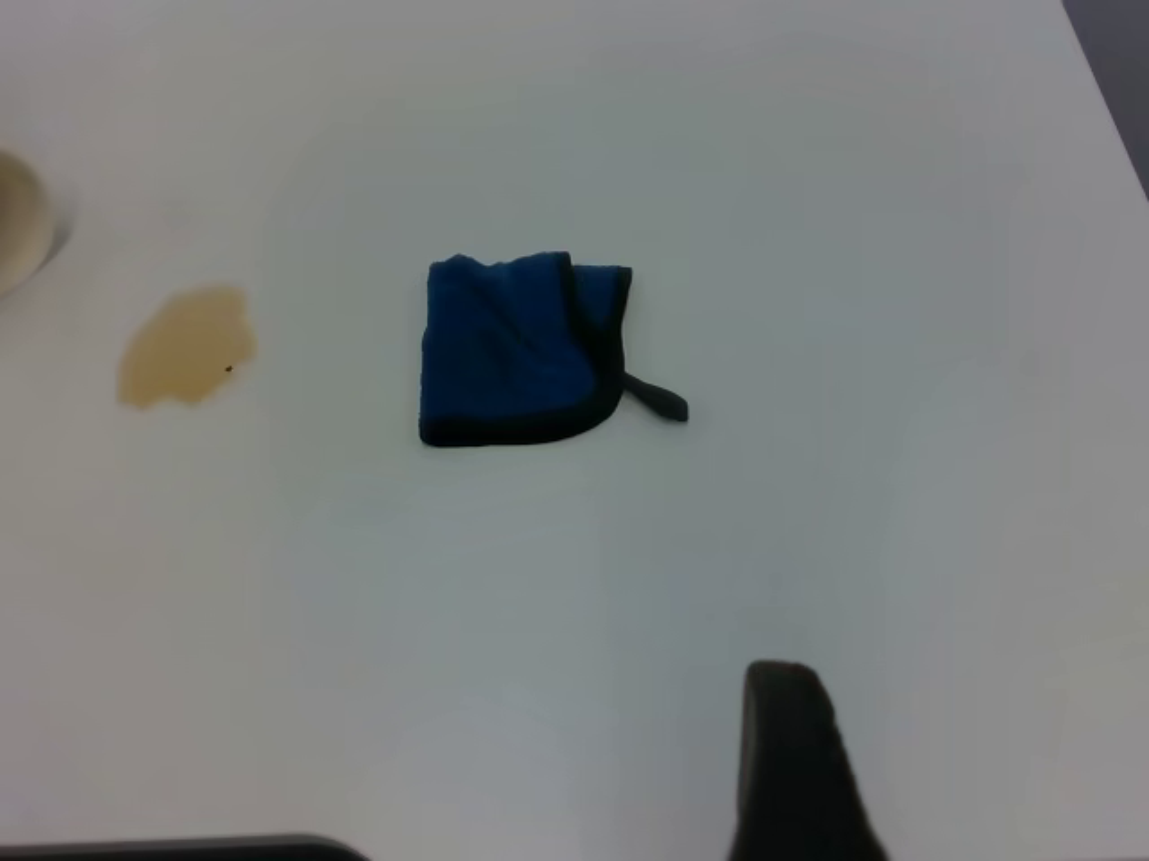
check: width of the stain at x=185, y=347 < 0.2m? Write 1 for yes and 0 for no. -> 1
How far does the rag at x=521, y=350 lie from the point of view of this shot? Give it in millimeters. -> About 578mm from the camera.
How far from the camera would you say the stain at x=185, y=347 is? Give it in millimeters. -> Estimated at 599mm.
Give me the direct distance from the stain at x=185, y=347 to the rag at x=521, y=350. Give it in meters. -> It comes to 0.185m.
